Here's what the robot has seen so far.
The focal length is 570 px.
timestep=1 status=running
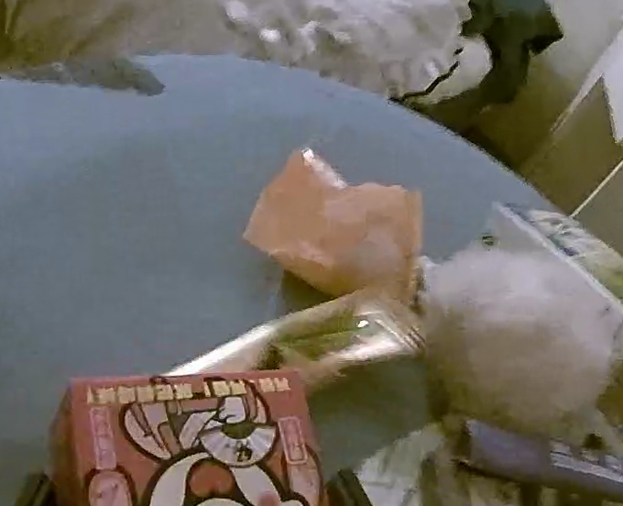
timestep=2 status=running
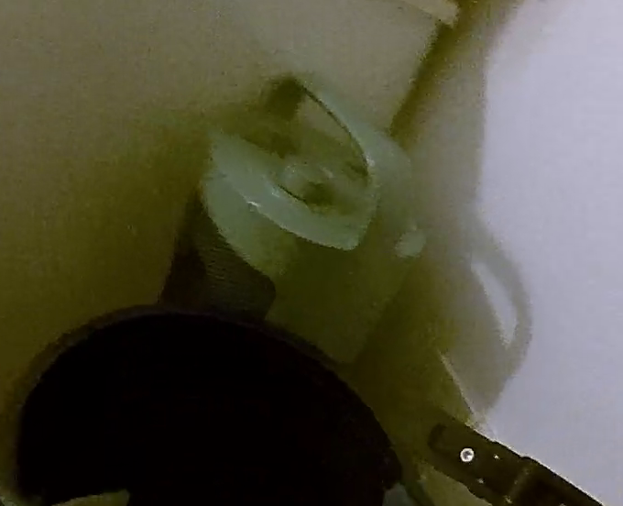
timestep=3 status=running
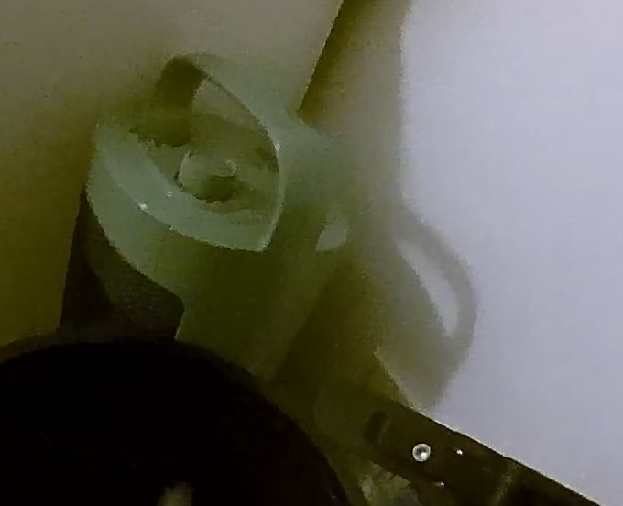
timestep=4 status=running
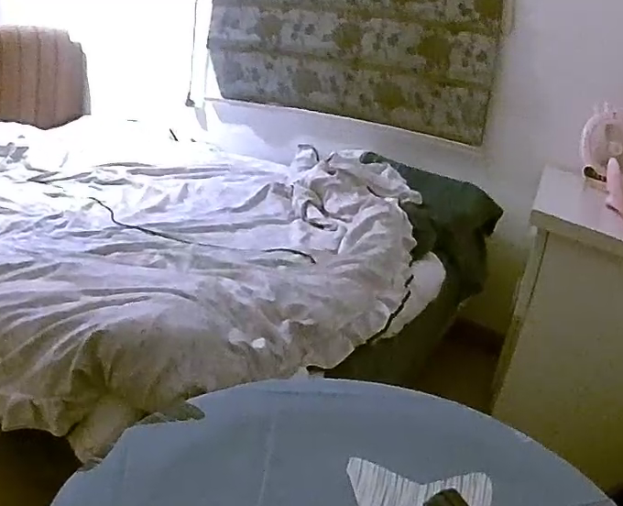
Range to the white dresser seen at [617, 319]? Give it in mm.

834 mm.

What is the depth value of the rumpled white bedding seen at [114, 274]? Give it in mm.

Maybe 963 mm.

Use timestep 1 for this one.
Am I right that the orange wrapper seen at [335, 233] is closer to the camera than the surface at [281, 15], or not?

Yes.

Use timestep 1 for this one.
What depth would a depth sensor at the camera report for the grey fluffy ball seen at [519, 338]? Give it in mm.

Around 162 mm.

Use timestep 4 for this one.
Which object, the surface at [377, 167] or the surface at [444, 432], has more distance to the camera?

The surface at [377, 167], it's more distant.

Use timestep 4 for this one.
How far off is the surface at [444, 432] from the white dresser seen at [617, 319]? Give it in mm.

Around 445 mm.

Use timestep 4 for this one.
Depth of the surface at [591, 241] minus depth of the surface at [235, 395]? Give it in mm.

248 mm.

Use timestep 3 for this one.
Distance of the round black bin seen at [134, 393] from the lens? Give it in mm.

354 mm, roughly.

